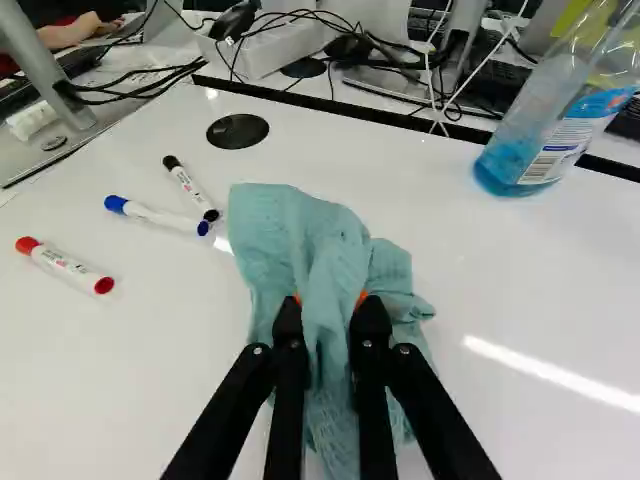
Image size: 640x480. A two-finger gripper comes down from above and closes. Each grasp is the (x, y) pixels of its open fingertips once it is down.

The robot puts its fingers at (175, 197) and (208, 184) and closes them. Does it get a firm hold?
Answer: Yes

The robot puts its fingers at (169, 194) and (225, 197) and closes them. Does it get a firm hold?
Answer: Yes

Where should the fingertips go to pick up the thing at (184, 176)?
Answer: [[148, 228], [199, 177]]

